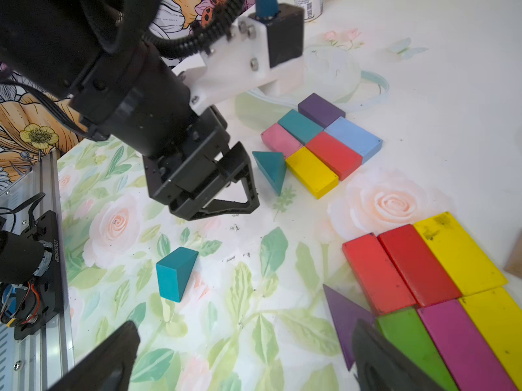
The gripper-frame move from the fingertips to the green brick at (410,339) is 11.9 cm right, 6.4 cm down and 3.9 cm forward.
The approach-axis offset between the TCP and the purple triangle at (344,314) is 5.2 cm.
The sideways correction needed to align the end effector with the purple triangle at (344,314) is 7.5 cm right.
